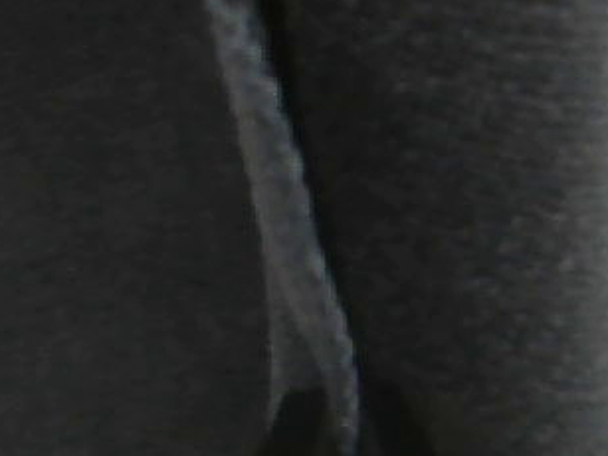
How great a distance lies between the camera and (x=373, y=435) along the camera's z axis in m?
0.102

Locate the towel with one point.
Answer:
(62, 199)

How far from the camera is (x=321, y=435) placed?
0.102 m

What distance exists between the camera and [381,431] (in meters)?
0.103

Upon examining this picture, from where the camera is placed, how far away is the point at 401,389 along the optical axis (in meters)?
0.121
